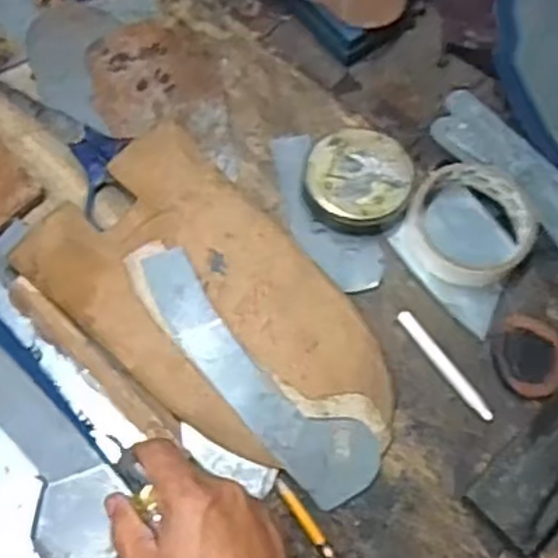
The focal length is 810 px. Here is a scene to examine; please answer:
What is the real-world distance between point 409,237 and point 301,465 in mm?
181

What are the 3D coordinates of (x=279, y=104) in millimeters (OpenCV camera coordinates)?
(-1, -130, 623)

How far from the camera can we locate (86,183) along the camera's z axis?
1.881 ft

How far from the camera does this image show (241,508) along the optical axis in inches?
16.12

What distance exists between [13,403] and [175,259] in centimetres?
14.5

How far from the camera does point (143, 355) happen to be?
52.8 centimetres

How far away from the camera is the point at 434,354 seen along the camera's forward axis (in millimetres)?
547

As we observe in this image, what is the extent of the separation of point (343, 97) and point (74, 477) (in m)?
0.362

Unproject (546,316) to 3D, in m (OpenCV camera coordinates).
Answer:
(0.184, 0.028, 0.573)

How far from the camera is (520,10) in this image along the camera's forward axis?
0.656m

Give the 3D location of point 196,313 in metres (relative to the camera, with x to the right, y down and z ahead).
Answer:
(-0.056, 0.024, 0.539)

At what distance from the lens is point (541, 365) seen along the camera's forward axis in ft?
1.798

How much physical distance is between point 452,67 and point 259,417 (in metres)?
0.339

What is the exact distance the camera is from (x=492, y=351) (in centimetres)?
55.1

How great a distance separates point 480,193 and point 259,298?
0.186 m

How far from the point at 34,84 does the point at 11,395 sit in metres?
0.250

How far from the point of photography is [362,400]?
527 mm

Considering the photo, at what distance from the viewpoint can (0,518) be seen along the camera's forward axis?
0.462 m
